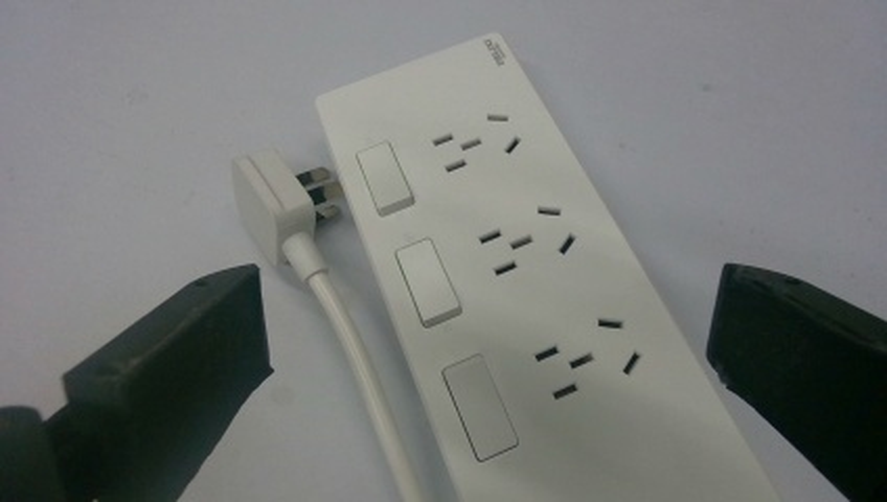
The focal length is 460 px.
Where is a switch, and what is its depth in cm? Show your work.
Position in the image: (379, 166)
Edges: (369, 185), (400, 172)
Size in pixels = √((400 − 369)² + (185 − 172)²) = 34 px
Actual size ≈ 1.2 cm
Depth = focal length × actual size ÷ size in pixels = 460 × 1.2 ÷ 34 = 16.2 cm
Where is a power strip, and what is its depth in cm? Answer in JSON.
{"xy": [578, 413], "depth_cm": 13.9}
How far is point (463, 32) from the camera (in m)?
0.227
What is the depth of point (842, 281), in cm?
17.4
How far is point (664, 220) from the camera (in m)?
0.186
